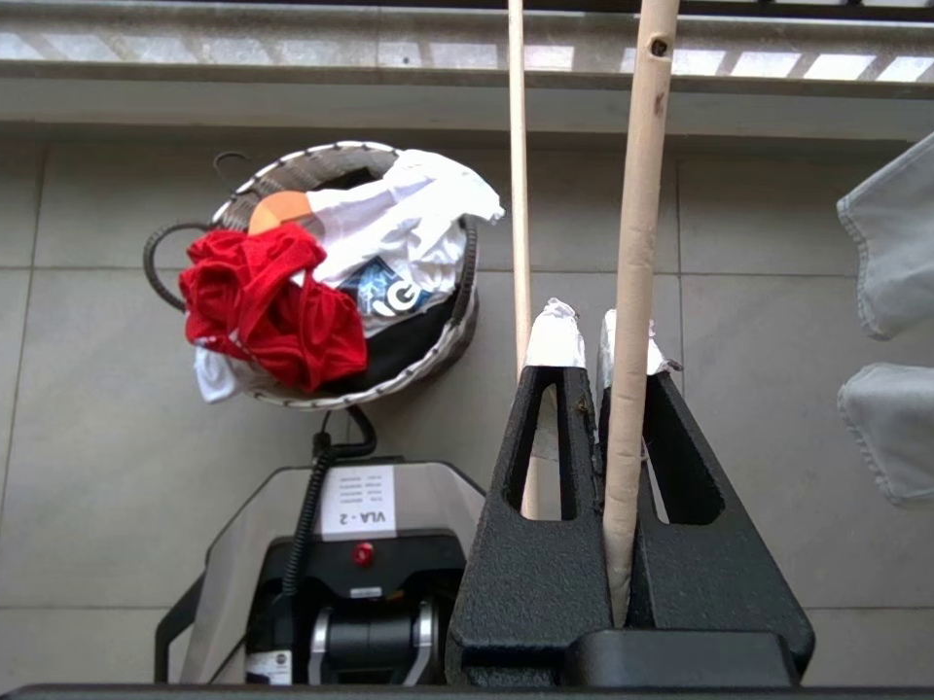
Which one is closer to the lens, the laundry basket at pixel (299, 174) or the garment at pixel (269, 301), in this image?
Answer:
The garment
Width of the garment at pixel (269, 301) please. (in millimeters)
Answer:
187 mm
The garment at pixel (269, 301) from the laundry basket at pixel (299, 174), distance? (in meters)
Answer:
0.236 m
